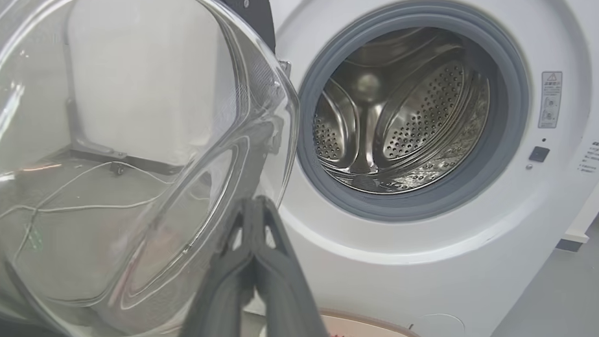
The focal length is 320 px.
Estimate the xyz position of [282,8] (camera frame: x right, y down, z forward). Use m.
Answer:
(-0.024, -0.214, 0.434)

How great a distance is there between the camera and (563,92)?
47.7 cm

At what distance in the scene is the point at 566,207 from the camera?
0.53 metres

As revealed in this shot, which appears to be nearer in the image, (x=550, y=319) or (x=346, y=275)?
(x=346, y=275)

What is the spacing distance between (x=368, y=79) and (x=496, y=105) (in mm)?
395

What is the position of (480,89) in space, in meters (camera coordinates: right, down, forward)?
(0.280, -0.124, 0.527)

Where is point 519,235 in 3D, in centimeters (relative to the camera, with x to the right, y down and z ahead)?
(36.5, 11.3, 55.4)

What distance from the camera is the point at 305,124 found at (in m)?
0.51

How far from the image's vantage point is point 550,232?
0.55m

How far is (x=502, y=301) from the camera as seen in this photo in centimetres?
61.8

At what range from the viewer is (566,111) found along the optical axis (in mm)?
486

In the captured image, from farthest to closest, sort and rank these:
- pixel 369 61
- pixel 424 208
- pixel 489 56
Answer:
pixel 369 61 → pixel 424 208 → pixel 489 56

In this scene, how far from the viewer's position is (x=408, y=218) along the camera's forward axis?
22.64 inches

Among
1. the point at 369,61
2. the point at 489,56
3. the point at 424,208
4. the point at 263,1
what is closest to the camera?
the point at 263,1

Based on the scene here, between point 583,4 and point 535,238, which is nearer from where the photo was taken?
point 583,4

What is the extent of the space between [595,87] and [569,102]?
0.03 meters

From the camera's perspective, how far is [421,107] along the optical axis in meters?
0.89

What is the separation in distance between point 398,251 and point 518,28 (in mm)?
386

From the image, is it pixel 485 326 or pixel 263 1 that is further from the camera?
pixel 485 326

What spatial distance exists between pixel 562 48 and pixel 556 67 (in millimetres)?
25

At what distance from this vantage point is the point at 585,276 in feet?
3.64

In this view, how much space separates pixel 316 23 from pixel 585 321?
109.2 cm
